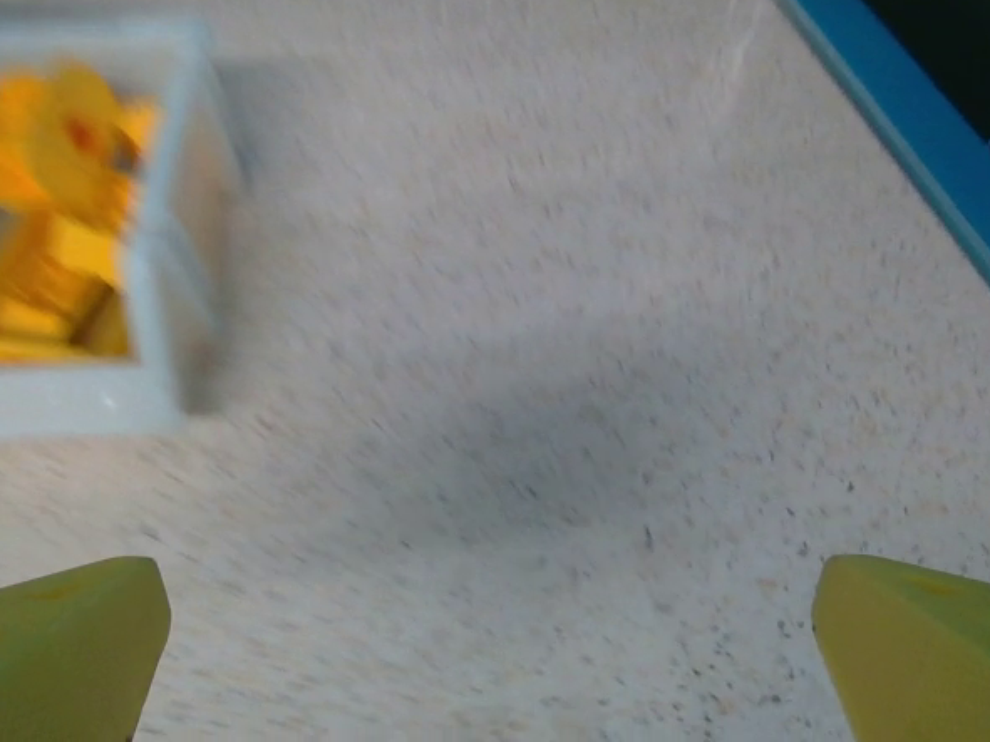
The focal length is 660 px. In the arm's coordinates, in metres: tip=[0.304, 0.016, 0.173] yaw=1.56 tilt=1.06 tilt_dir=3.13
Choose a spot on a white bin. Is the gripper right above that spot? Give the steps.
White bin: pixel (176, 240)
Where the gripper would land: (487, 704)
Error right in the image ≈ -0.114 m
Error up in the image ≈ 0.146 m
Image right, in the arm's axes = (cos(yaw), sin(yaw)) = (cos(1.56), sin(1.56)) = (0.011, 1.000)
Image up, in the arm's axes = (-sin(yaw), cos(yaw)) = (-1.000, 0.011)
Move = error right × image right + error up × image up = -0.114 × (0.011, 1.000) + 0.146 × (-1.000, 0.011) = (-0.147, -0.112) m
New position = tip + move = (0.304, 0.016) + (-0.147, -0.112) = (0.157, -0.096) m
Distance to move = √((-0.147)² + (-0.112)²) = 0.185 m
Lined up (within 0.02 m)? 0.185 ≥ 0.02, so no
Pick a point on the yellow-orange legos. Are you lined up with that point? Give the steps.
Yellow-orange legos: pixel (32, 282)
Where the gripper would land: (487, 704)
Error right in the image ≈ -0.195 m
Error up in the image ≈ 0.157 m
Image right, in the arm's axes = (cos(yaw), sin(yaw)) = (cos(1.56), sin(1.56)) = (0.011, 1.000)
Image up, in the arm's axes = (-sin(yaw), cos(yaw)) = (-1.000, 0.011)
Move = error right × image right + error up × image up = -0.195 × (0.011, 1.000) + 0.157 × (-1.000, 0.011) = (-0.159, -0.193) m
New position = tip + move = (0.304, 0.016) + (-0.159, -0.193) = (0.145, -0.177) m
Distance to move = √((-0.159)² + (-0.193)²) = 0.250 m
Lined up (within 0.02 m)? 0.250 ≥ 0.02, so no
